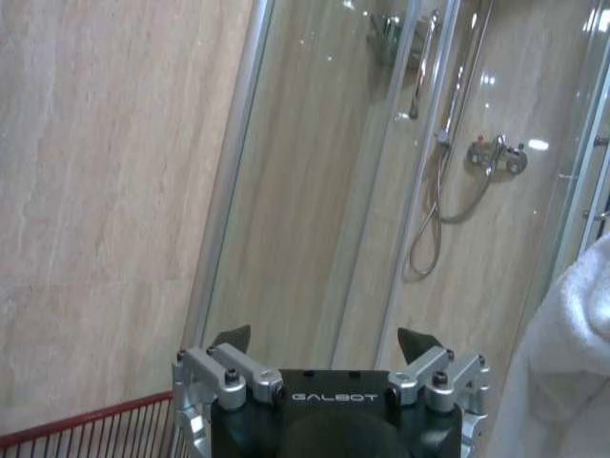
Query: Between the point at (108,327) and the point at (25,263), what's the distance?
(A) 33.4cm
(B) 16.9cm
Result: B
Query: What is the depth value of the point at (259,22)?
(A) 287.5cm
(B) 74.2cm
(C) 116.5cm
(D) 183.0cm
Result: B
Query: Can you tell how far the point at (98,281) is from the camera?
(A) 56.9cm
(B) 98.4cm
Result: A
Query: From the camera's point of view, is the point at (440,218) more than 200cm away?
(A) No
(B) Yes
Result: A
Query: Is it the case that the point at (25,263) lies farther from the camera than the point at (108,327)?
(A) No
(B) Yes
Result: A
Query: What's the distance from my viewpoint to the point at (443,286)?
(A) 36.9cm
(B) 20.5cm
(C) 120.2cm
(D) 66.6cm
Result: C
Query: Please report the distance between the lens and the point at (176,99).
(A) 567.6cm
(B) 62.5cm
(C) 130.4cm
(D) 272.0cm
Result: B
